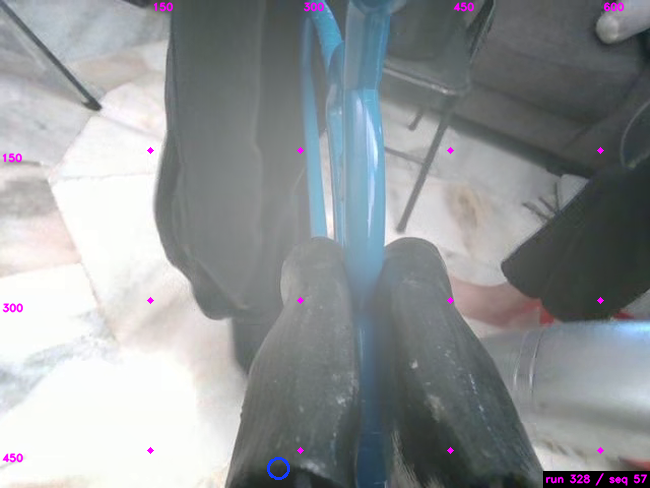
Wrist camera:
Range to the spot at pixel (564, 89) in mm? 1012 mm
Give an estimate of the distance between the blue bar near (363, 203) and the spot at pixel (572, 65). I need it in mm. 1136 mm
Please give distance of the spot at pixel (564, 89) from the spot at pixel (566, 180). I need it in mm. 307 mm
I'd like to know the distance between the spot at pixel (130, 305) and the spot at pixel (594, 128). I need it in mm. 1212 mm
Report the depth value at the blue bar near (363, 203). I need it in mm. 80 mm
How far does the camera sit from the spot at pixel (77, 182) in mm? 883 mm
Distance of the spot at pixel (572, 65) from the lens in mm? 968 mm
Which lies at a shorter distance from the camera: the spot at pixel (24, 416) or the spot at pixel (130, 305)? the spot at pixel (24, 416)
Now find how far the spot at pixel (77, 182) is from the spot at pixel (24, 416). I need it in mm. 473 mm
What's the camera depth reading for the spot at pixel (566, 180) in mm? 1215 mm
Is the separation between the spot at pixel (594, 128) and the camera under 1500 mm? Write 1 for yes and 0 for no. 1
